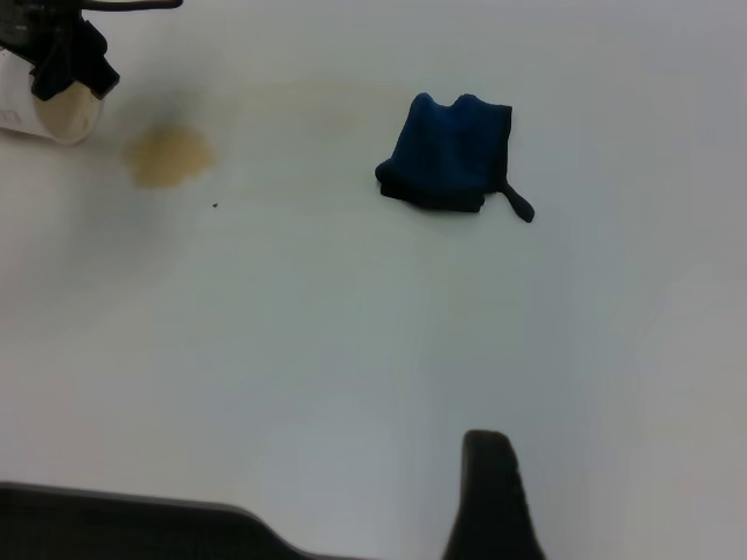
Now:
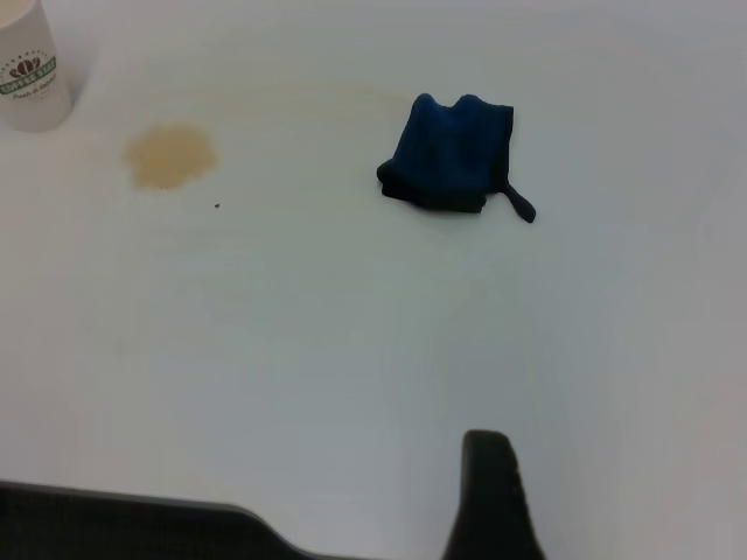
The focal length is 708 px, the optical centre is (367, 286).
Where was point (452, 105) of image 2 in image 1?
[450, 105]
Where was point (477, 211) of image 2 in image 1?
[476, 211]
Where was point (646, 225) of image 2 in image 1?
[645, 224]
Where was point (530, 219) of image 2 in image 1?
[528, 219]
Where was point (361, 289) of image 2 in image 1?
[359, 289]
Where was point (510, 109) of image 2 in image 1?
[508, 108]
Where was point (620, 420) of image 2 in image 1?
[619, 419]
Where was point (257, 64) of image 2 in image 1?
[255, 65]
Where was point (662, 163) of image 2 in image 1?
[661, 163]
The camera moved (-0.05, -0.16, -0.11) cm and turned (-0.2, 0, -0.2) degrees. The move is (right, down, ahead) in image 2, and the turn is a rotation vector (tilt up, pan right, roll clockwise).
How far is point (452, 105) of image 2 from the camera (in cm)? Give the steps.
Match in image 1: (450, 105)
Lens distortion: small
Without the rotation = (450, 105) rotated by (0.2, 0, 0.2) degrees = (451, 103)
Parallax in y = 103 - 105 = -2 px, too small to triangulate
Depth ≈ 65.5 cm
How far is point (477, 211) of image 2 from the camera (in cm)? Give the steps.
Match in image 1: (476, 211)
Lens distortion: small
Without the rotation = (476, 211) rotated by (0.2, 0, 0.2) degrees = (476, 209)
Parallax in y = 209 - 211 = -2 px, too small to triangulate
Depth ≈ 58.6 cm
